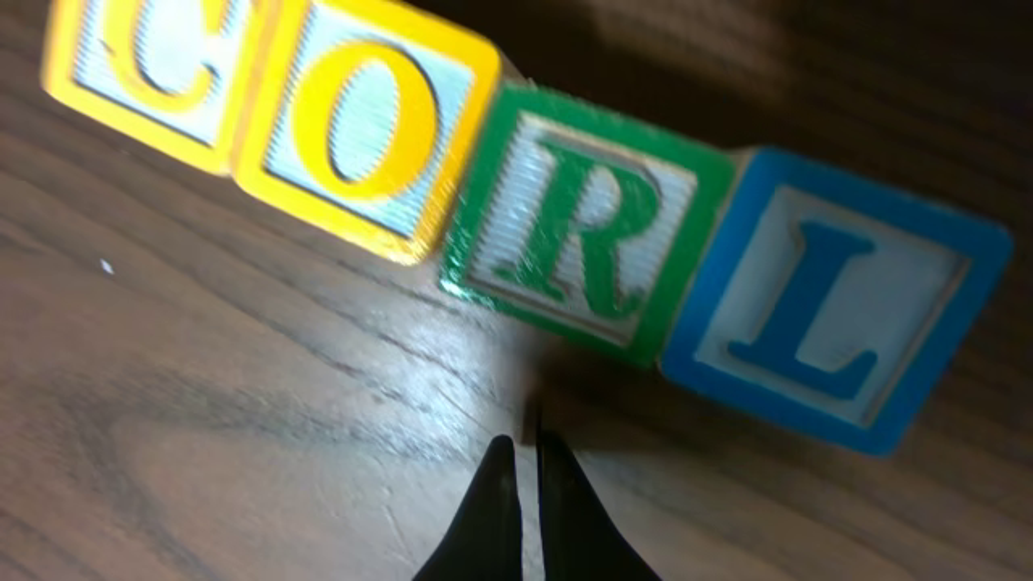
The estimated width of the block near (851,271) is 1.2 inches.
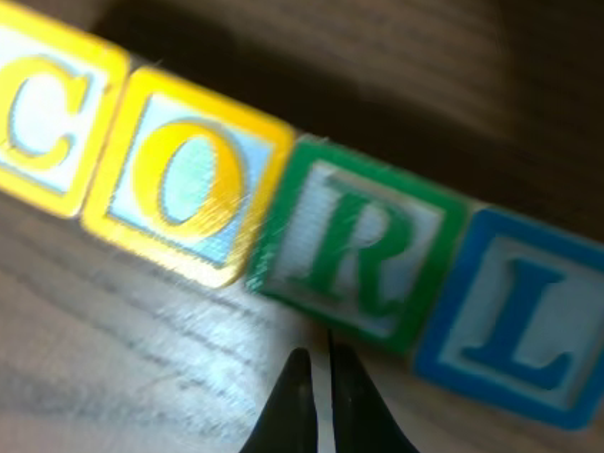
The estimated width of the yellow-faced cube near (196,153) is 1.1 inches.
